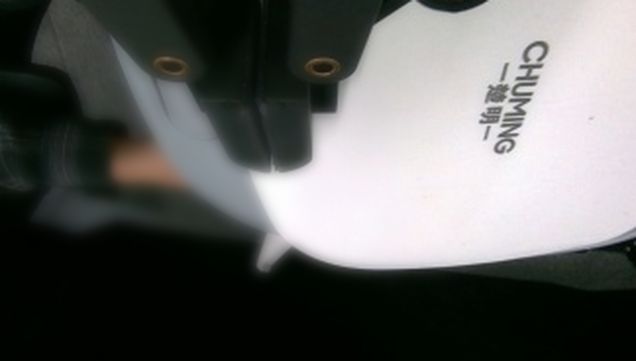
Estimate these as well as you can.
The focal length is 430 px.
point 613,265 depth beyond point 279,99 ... 1518 millimetres
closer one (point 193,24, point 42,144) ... point 193,24
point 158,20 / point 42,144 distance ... 389 millimetres
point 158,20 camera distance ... 59 millimetres
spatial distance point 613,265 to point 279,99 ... 1906 millimetres
